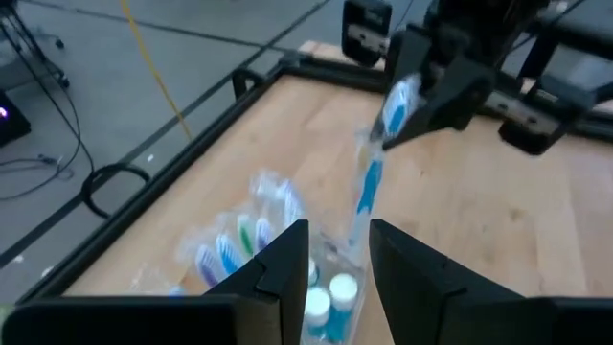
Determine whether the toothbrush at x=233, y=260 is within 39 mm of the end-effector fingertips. no
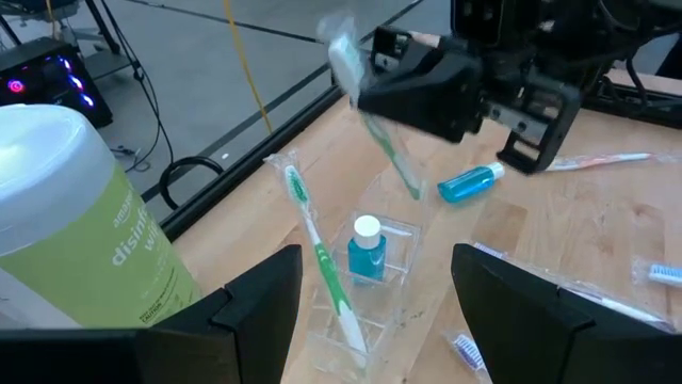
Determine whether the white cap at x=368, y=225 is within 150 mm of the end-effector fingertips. no
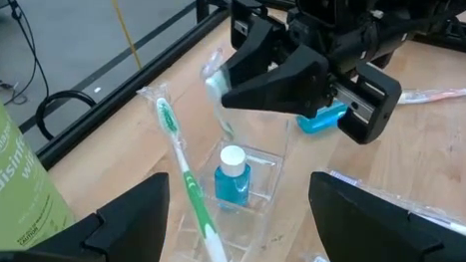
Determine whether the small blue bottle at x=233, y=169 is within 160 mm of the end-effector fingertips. no
